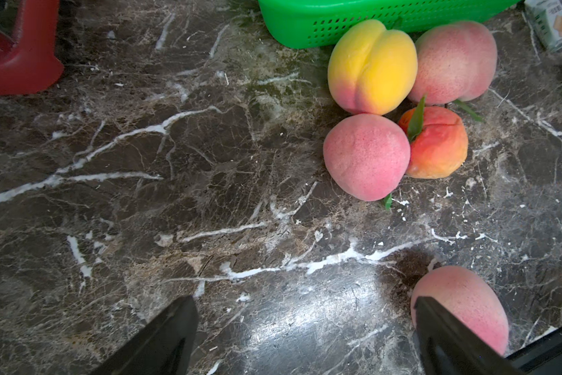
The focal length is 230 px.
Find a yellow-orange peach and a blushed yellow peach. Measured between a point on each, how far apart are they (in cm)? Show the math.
Yellow-orange peach: at (438, 148), depth ≈ 20.7 cm
Blushed yellow peach: at (373, 61), depth ≈ 19.5 cm
Gap in the image plane ≈ 9.3 cm
Depth gap = 20.7 − 19.5 = 1.2 cm
Straight-line distance = √(gap in the image plane² + depth gap²) = √(9.3² + 1.2²) = 9.4 cm
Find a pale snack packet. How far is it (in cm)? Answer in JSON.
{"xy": [554, 27], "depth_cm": 31.0}
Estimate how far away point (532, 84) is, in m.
0.313
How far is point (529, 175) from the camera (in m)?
0.296
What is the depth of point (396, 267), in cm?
25.3
